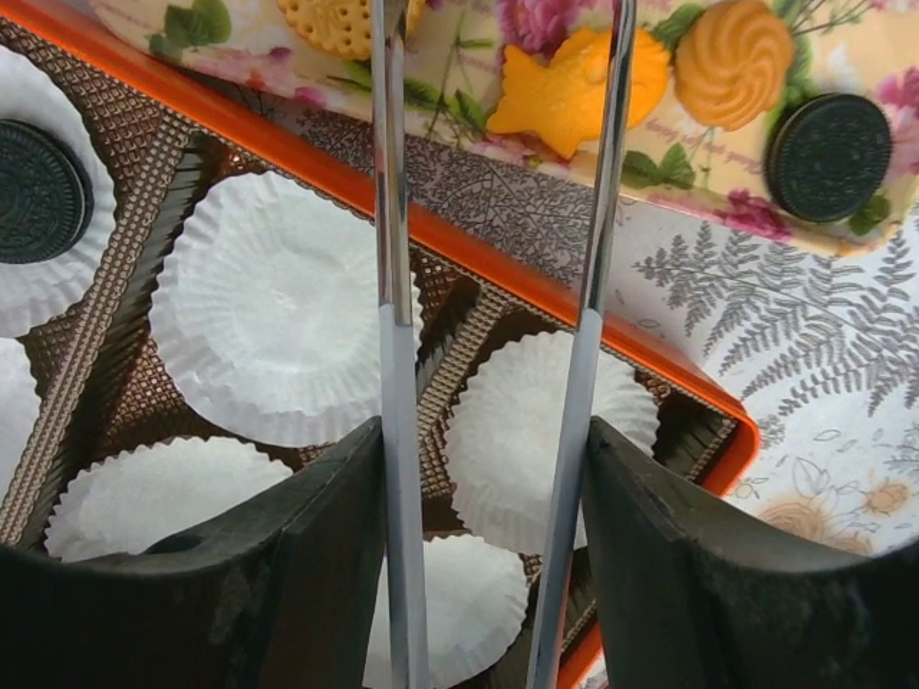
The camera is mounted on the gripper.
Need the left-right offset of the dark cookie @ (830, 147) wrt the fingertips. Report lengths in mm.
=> right by 126 mm
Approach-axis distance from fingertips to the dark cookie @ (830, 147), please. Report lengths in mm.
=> 121 mm
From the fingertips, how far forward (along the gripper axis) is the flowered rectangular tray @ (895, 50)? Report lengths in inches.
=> 6.0 in
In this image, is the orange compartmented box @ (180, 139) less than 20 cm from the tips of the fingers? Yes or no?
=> yes
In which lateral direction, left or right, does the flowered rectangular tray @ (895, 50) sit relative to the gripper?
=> right
